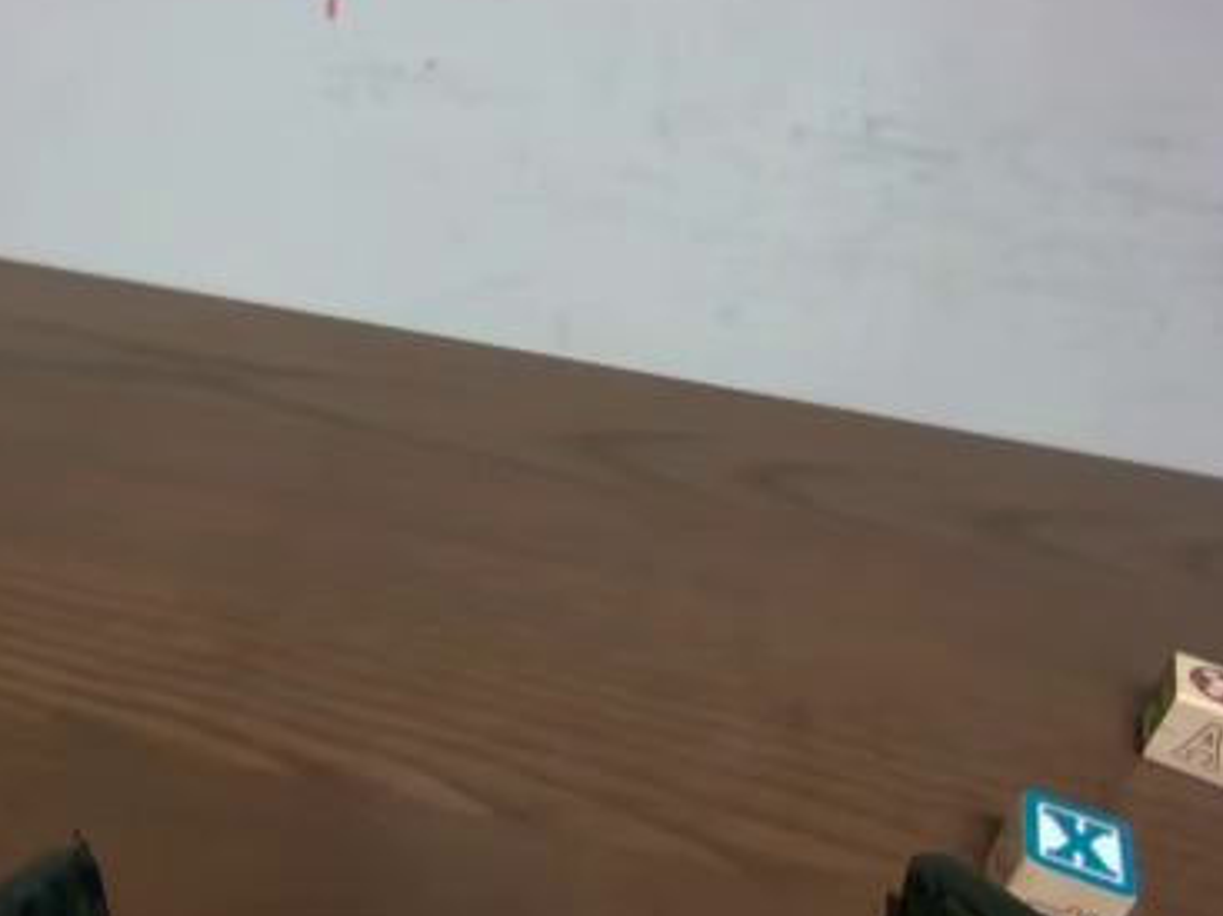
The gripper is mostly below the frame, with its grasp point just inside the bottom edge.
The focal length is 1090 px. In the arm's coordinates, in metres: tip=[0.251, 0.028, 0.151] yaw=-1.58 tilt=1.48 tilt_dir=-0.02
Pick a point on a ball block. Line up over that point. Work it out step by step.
Ball block: pixel (1208, 724)
Where the gripper would land: below the image
Error right in the image ≈ 0.259 m
Error up in the image ≈ 0.212 m
Image right, in the arm's axes = (cos(yaw), sin(yaw)) = (cos(-1.58), sin(-1.58)) = (-0.009, -1.000)
Image up, in the arm's axes = (-sin(yaw), cos(yaw)) = (1.000, -0.009)
Move = error right × image right + error up × image up = 0.259 × (-0.009, -1.000) + 0.212 × (1.000, -0.009) = (0.210, -0.261) m
Target = tip + move = (0.251, 0.028) + (0.210, -0.261) = (0.461, -0.233) m
Length of the move = √(0.210² + (-0.261)²) = 0.335 m
Already lined up (within 0.02 m)? 0.335 ≥ 0.02, so no
